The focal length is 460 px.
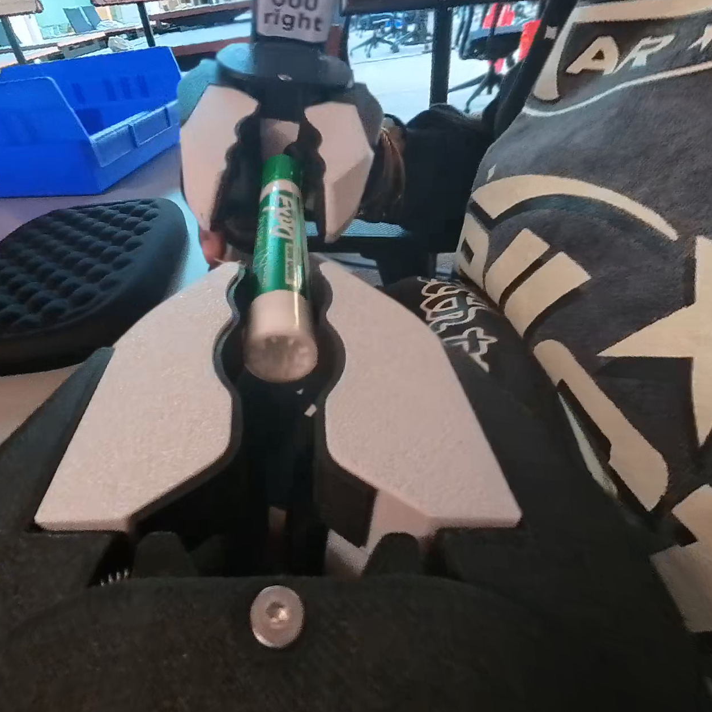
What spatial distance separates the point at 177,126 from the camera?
475 mm

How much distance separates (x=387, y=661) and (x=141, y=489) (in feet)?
0.126

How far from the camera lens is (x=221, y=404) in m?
0.079

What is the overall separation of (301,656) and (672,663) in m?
0.040

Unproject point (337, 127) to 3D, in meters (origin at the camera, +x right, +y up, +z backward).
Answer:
(-0.010, 0.106, -0.197)

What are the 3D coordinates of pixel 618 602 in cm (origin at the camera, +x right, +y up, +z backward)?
(3.0, -2.8, -6.4)

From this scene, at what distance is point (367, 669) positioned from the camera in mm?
50

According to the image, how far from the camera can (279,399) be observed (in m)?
0.183

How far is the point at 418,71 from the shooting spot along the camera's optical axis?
6.847 feet

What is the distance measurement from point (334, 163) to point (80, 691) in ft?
0.575

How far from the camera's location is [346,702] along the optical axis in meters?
0.048

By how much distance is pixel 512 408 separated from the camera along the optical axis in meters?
0.087

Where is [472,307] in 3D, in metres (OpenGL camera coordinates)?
(0.051, 0.025, -0.223)

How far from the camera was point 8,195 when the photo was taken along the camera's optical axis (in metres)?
0.387

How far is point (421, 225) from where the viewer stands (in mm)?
308
